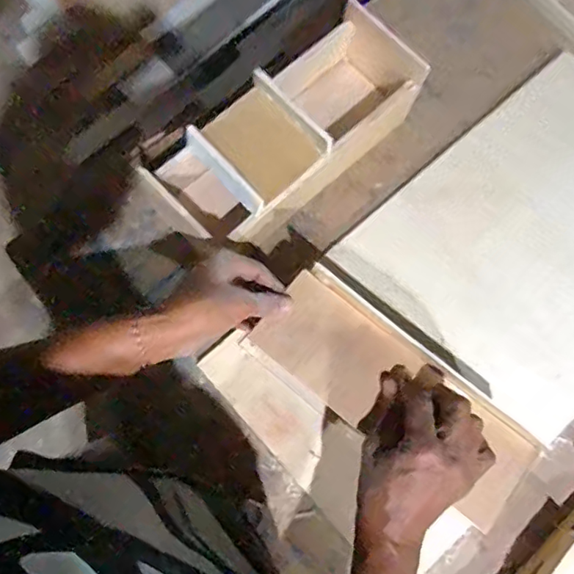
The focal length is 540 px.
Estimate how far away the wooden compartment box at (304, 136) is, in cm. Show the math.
Edge pixels: (174, 228), (397, 36)
True span ≈ 27.1 cm
Span in the image = √((397 − 174)² + (228 − 36)²) = 294 px
Depth = focal length × true span ÷ span in the image = 540 × 27.1 ÷ 294 = 49.8 cm
